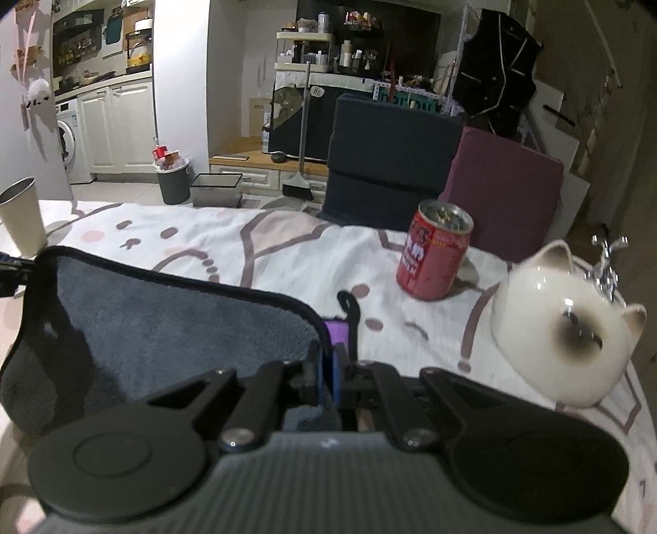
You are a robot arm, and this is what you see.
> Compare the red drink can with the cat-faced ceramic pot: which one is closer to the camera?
cat-faced ceramic pot
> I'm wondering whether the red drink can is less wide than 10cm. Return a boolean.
true
